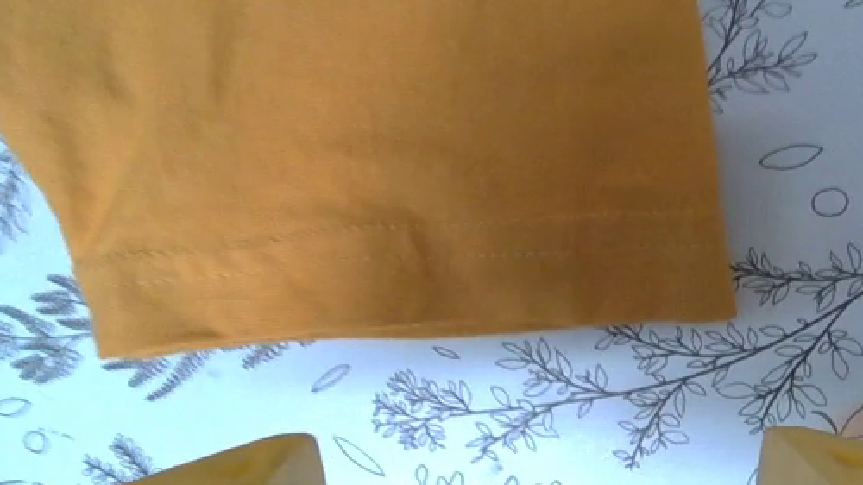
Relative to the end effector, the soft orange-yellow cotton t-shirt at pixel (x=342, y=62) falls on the left.
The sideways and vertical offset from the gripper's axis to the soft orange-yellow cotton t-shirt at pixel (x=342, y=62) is 4.2cm left and 3.8cm up.
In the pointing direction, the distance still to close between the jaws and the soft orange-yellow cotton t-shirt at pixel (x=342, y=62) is 7.6cm.
